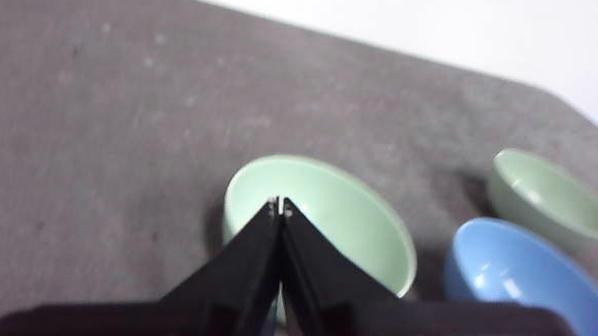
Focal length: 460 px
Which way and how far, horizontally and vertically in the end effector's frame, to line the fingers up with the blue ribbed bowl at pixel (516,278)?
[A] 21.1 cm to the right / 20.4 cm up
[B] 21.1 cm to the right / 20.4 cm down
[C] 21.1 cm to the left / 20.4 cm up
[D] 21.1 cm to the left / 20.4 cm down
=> B
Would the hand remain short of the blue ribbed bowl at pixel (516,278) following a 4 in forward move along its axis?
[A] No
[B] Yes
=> B
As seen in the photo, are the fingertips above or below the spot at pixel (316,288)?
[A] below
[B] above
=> B
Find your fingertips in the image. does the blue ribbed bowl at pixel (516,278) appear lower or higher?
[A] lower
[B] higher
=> A
